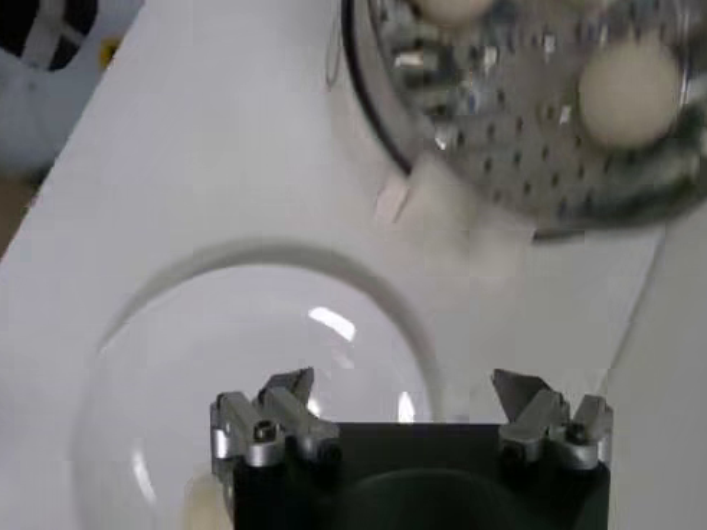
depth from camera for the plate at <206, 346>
About 435 millimetres.
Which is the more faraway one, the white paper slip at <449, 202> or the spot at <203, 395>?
The spot at <203, 395>.
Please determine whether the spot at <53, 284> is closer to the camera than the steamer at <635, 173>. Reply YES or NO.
NO.
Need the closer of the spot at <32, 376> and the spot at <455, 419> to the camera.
The spot at <32, 376>.
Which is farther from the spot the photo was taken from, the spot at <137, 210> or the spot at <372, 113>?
The spot at <137, 210>.
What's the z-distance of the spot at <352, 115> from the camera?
About 466 millimetres.
